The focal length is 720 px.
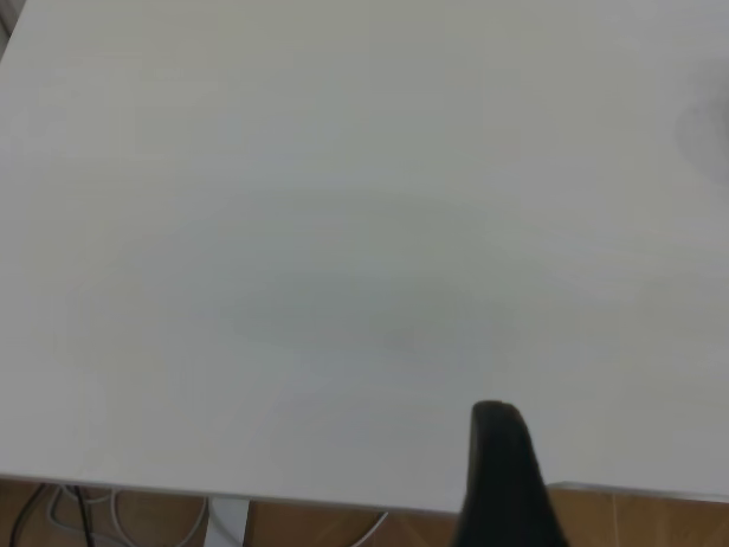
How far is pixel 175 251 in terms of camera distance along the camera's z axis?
0.528m

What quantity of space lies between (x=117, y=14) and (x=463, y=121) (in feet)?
1.002

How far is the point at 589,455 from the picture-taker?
0.470 metres

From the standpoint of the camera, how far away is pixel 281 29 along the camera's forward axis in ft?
2.047

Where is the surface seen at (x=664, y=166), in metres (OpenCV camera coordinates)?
(0.235, -0.084, 0.571)

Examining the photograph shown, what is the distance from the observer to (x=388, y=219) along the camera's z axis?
544 mm

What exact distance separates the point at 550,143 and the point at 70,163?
371 millimetres

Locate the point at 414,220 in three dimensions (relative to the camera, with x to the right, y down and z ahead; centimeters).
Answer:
(3.8, -4.0, 54.4)

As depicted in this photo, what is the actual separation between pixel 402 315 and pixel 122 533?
3.457ft

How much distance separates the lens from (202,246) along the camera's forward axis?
1.739ft

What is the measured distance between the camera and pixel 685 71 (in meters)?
0.614

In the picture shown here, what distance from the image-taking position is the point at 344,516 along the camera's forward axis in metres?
1.339

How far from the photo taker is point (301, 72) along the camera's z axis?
1.980ft

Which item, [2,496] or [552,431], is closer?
[552,431]

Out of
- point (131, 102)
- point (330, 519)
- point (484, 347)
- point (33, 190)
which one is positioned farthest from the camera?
point (330, 519)

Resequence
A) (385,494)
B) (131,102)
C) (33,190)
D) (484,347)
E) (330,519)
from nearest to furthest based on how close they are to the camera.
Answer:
(385,494) → (484,347) → (33,190) → (131,102) → (330,519)

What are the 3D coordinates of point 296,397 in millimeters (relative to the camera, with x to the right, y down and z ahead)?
(-45, 83, 482)

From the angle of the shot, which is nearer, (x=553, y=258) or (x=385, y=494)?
(x=385, y=494)

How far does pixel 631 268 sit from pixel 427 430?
196 mm

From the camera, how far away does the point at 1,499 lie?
54.15 inches

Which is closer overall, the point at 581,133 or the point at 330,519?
the point at 581,133

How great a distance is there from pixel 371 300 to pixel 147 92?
25.3cm

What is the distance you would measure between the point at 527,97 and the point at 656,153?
111 millimetres
